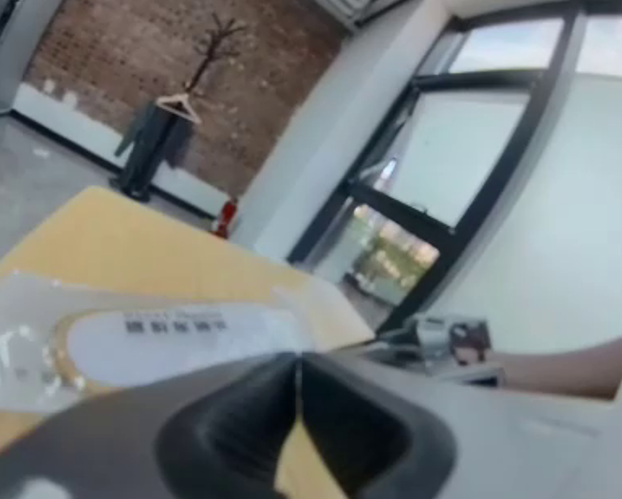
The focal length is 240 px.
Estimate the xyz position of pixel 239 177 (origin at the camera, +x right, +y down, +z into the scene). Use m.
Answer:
(-0.730, -0.730, 2.365)

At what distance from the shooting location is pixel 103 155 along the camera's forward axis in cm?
176.8

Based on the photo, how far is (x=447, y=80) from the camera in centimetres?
113.1

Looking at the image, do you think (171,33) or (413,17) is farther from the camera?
(171,33)

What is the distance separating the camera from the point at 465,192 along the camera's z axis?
3.251ft

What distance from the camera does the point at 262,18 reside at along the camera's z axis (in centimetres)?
170.3

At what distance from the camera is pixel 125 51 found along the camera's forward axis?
1.429 metres

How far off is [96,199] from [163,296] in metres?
0.232

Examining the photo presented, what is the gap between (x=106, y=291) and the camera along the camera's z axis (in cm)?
20.2

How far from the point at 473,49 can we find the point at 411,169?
3.469 ft

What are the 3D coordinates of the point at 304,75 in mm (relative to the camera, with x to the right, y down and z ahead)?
(-49, -1731, 2094)

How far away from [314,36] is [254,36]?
0.607 metres

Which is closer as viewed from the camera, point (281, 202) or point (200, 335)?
point (200, 335)

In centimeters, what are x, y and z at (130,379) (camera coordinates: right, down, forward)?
(-12.4, 9.4, 13.7)

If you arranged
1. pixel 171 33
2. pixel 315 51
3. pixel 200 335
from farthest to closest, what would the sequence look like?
pixel 315 51, pixel 171 33, pixel 200 335

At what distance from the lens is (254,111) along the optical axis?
2106mm

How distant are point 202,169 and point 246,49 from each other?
4.073ft

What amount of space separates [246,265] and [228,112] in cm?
215.9

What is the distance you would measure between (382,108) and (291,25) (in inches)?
57.95

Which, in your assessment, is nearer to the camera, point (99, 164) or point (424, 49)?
point (424, 49)

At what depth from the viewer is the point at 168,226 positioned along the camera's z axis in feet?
1.308

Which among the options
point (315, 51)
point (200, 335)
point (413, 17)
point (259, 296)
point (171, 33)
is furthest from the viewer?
point (315, 51)

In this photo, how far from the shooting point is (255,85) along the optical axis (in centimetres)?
199.7
